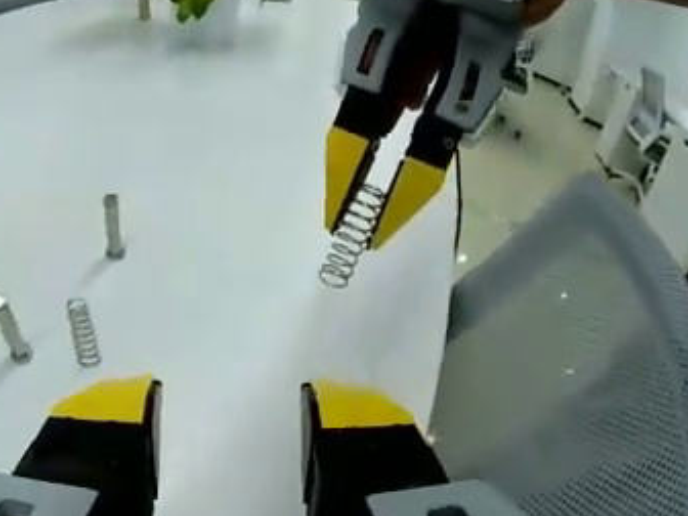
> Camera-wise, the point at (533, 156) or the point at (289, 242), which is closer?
Going with the point at (289, 242).
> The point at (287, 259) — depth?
I'd say 367 mm.
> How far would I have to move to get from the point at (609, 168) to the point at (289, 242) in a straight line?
approx 3544 mm
